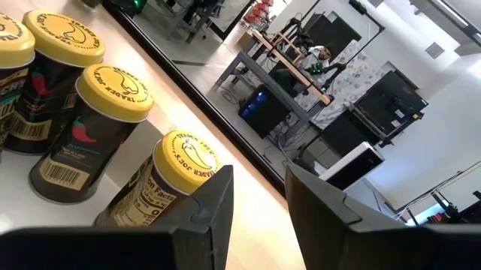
Prompt: how far is the jar at (114, 104) off the gripper centerline, left or right? A rough figure will do.
Response: Left: 90 millimeters

Prompt: From the tips of the fingers, how far forward along the approach axis is the jar at (114, 104)? A rough figure will do.
Response: 56 millimeters

